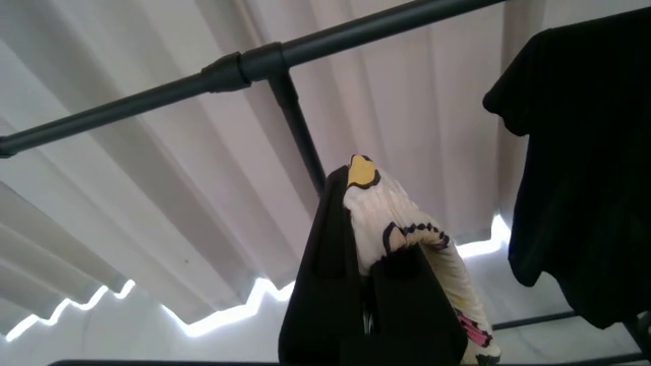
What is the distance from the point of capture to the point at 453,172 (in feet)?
3.570

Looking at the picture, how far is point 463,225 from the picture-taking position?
1.295 metres

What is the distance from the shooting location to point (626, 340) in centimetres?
100.6

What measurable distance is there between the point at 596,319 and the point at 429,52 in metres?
0.714

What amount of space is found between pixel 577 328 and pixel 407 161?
0.772 m

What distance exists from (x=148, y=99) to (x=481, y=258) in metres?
1.275

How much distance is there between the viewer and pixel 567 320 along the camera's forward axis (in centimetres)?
107.5

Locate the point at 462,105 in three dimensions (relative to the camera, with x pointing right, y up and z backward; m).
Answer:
(0.391, 0.215, -0.916)

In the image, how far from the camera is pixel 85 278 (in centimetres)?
156.7

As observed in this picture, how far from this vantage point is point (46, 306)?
162.5 cm

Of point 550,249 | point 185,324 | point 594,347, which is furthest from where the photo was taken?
point 185,324

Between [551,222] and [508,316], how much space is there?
59.3 centimetres

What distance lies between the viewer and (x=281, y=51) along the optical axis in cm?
35.1

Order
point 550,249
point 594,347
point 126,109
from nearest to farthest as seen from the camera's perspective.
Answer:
point 126,109 → point 550,249 → point 594,347

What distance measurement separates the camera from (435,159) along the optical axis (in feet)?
3.446

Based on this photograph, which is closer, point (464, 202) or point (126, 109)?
point (126, 109)

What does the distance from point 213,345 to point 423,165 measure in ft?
3.582

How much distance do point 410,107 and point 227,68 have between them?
0.660 m

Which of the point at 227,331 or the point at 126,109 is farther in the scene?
the point at 227,331

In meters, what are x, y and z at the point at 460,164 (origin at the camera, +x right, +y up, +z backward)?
(0.447, 0.059, -1.064)

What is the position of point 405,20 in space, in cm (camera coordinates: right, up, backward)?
(8.6, 16.5, -33.7)

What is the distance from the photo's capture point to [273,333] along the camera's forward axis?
4.228 ft
